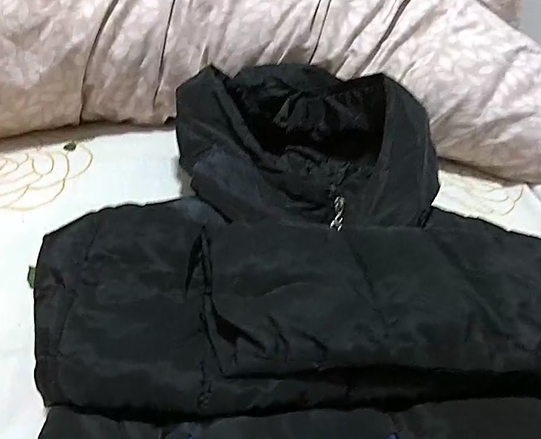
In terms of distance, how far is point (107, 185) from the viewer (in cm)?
47.6

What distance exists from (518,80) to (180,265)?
0.55m

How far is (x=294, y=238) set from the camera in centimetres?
33.2

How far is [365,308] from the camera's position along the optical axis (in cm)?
28.2

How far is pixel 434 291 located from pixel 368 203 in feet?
0.50

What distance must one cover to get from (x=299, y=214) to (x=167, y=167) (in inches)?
7.61

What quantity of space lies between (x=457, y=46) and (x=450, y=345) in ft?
1.59

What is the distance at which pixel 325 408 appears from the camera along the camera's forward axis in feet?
0.85

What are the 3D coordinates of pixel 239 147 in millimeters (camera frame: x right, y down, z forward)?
(-31, -74, 448)

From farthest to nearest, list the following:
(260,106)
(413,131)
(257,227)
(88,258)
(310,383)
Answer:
(260,106)
(413,131)
(257,227)
(88,258)
(310,383)

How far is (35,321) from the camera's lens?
0.27 meters

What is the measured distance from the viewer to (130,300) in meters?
0.28

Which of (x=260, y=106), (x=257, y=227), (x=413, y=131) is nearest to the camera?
(x=257, y=227)

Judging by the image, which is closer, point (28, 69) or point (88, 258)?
point (88, 258)

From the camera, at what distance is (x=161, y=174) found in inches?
20.01

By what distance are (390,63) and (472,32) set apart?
0.502ft

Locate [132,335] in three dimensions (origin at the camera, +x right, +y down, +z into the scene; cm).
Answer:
(-8.7, 6.9, 26.2)

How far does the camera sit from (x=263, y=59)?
55.9 centimetres

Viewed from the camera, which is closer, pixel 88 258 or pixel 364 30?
pixel 88 258

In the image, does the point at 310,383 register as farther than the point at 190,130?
No

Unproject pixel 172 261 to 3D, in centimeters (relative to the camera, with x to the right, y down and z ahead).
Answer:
(-6.9, 2.8, 30.6)

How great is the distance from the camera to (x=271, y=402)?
0.820 feet

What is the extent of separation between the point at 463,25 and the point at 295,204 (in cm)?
43.6
